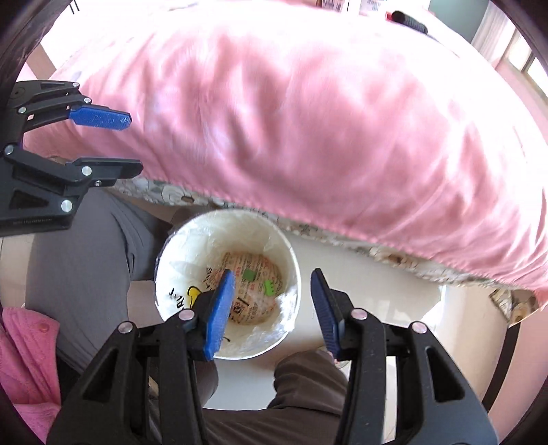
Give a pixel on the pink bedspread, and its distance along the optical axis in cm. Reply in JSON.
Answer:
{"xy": [308, 119], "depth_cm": 13.9}

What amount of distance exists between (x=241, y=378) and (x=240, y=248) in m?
0.394

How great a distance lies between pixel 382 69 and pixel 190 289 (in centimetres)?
48.6

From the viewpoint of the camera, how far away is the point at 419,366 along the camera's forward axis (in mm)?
45

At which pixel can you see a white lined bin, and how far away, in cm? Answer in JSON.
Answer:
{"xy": [294, 274], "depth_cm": 29.6}

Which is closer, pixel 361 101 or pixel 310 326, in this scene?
pixel 361 101

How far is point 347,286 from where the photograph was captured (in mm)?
570

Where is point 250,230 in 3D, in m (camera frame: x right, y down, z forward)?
(-0.042, 0.012, 0.419)

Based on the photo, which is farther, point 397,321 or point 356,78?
point 397,321

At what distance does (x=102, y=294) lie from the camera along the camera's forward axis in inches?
8.87

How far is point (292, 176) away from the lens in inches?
7.20

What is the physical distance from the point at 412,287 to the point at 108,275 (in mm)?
794

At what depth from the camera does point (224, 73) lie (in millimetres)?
132

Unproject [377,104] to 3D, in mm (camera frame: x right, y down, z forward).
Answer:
(75, -85, 118)

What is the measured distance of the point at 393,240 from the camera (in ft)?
0.692

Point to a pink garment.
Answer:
(24, 359)

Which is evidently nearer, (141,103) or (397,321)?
(141,103)

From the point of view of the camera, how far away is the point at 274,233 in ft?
1.096

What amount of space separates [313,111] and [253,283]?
0.473 meters

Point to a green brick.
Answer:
[269, 287]

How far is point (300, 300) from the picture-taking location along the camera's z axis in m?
0.562
